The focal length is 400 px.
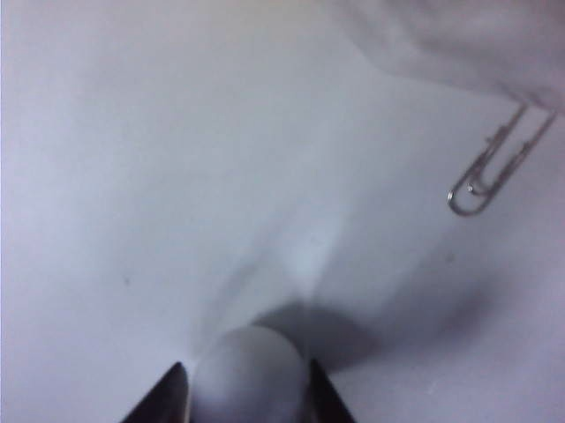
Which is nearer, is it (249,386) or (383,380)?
(249,386)

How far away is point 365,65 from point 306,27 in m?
0.015

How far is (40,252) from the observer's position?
0.111 m

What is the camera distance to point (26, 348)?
122 millimetres

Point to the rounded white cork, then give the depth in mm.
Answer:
(252, 374), 85 mm

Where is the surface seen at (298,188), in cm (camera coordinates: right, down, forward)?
(0.3, -0.5, 9.7)

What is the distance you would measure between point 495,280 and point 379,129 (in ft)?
0.153

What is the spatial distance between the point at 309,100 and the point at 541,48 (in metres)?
0.048

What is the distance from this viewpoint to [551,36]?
80 mm

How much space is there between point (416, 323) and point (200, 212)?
62 millimetres

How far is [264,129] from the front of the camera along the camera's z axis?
0.093 m

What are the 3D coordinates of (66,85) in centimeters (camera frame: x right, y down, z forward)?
(-5.3, -3.0, 9.6)

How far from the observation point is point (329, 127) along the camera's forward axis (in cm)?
9.1

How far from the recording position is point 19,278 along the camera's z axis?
0.115 meters

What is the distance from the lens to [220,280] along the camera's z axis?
107 mm

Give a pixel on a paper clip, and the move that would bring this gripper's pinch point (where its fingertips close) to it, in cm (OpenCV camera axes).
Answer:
[494, 168], offset (5.5, -4.6, -0.6)

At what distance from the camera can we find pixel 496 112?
0.086 meters

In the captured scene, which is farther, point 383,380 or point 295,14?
point 383,380
